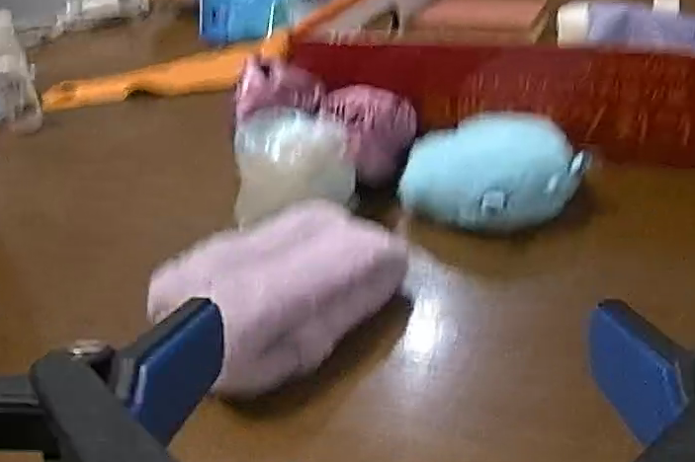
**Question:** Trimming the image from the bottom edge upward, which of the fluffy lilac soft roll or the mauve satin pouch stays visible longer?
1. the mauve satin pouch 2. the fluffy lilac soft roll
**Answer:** 1.

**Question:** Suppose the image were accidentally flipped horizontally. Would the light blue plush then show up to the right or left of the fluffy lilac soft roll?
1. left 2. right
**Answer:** 1.

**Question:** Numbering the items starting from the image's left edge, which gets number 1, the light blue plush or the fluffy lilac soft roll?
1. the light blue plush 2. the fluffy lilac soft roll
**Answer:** 2.

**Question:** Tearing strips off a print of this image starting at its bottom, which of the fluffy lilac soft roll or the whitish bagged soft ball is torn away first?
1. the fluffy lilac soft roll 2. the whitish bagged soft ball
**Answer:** 1.

